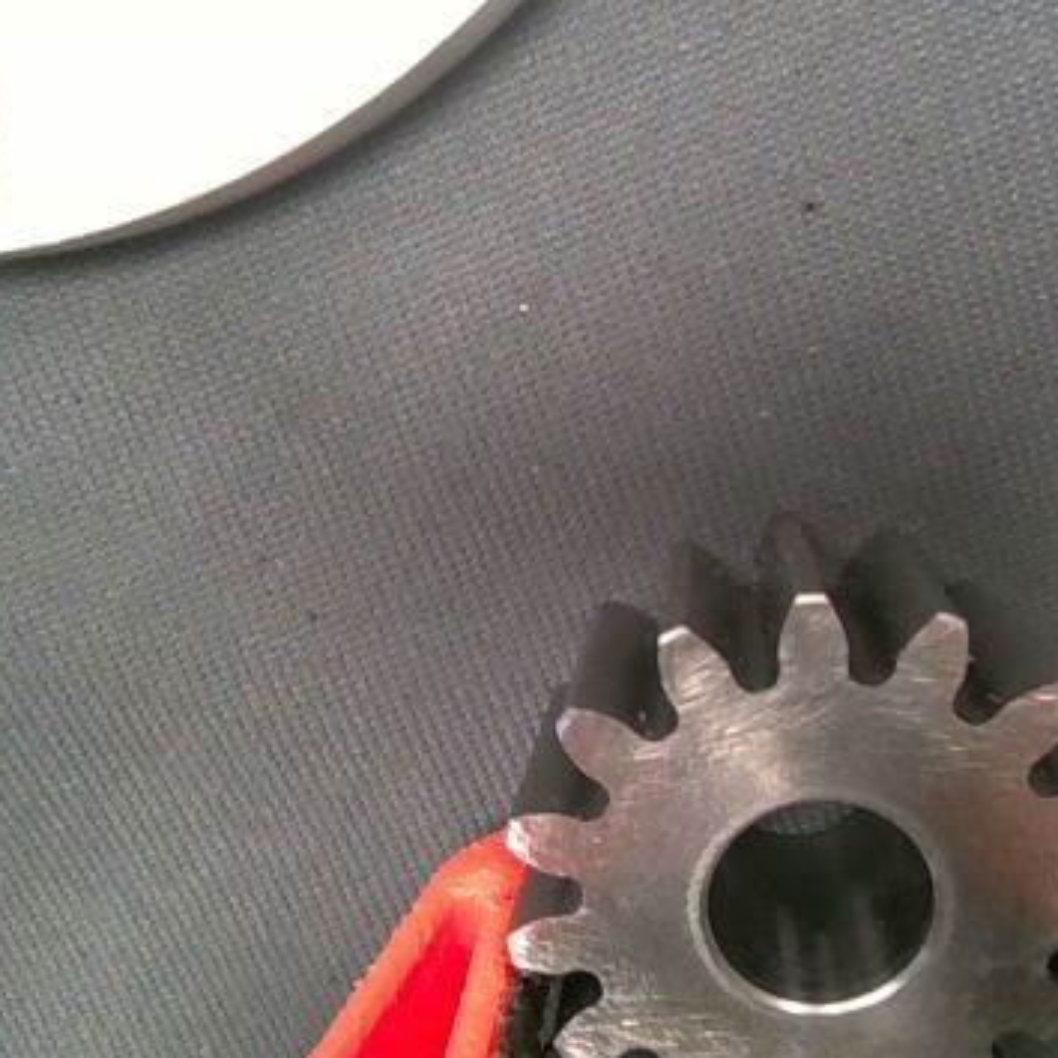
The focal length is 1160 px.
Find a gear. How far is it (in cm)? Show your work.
Pixel: (832, 904)
Edge pixels: (586, 655), (991, 1044)
Size in the image = sqrt((991 - 586)^2 + (1044 - 655)^2) = 562 px
Real size ≈ 3.7 cm
Depth = focal length * real size / size in the image = 1160 * 3.7 / 562 = 7.6 cm
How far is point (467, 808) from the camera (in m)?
0.099
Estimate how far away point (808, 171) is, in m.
0.086
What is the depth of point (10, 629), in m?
0.095
